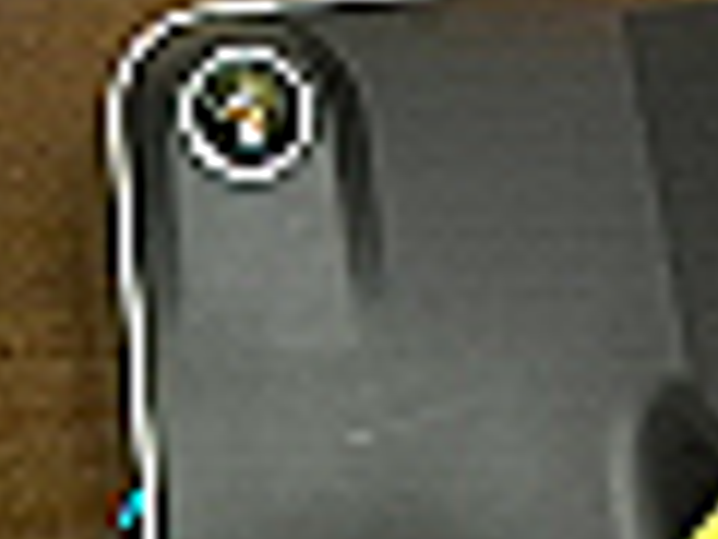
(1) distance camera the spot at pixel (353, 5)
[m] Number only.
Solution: 0.480
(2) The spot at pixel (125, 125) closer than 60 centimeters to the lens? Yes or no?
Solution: Yes
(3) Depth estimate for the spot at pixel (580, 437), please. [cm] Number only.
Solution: 43.9
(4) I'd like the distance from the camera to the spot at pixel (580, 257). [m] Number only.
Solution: 0.463
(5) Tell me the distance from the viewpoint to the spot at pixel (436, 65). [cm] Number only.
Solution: 47.9
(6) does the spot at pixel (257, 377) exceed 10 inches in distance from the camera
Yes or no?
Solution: Yes
